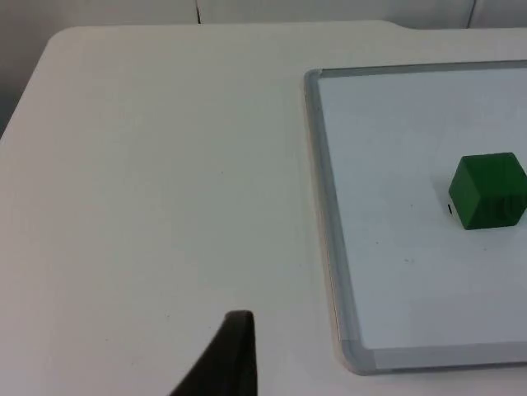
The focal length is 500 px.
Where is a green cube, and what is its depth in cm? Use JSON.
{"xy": [487, 190], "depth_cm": 43.7}
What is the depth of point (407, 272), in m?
0.447
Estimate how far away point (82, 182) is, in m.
0.531
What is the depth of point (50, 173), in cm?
54.1
